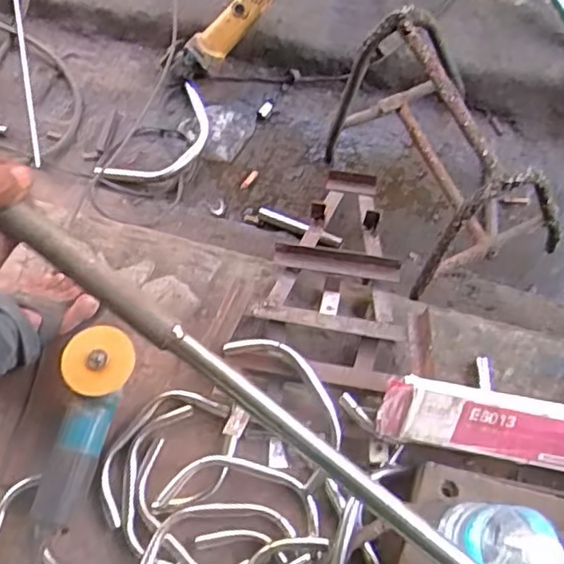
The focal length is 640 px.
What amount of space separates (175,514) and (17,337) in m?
0.328

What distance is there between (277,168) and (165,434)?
56.7 centimetres

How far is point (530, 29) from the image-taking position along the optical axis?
4.032ft

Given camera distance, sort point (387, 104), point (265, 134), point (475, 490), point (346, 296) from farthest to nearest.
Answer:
1. point (265, 134)
2. point (387, 104)
3. point (346, 296)
4. point (475, 490)

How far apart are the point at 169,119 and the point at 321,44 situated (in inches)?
13.19

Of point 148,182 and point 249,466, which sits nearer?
point 249,466

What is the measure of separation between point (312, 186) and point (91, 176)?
42.5cm

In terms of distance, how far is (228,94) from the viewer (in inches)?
50.48

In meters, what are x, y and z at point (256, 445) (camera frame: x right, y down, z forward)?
(-0.036, 0.231, 0.903)

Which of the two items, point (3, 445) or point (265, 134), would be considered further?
point (265, 134)

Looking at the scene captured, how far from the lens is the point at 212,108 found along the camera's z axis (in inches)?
50.14

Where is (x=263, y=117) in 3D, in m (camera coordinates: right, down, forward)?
(-0.037, -0.327, 1.261)

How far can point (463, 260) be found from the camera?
3.342 feet

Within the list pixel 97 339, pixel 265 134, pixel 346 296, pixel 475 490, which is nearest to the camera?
pixel 475 490

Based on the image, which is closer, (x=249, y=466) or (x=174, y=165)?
(x=249, y=466)

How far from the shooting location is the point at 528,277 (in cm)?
113.5

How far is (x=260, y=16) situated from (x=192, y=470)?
2.826 feet

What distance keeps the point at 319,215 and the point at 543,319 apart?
16.73 inches

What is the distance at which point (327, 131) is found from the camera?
48.88 inches

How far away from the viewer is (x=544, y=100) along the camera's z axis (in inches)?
48.56

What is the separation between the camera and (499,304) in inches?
43.74

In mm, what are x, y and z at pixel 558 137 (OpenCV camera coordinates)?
(542, -284, 1242)

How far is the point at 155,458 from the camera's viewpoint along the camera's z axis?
901 mm
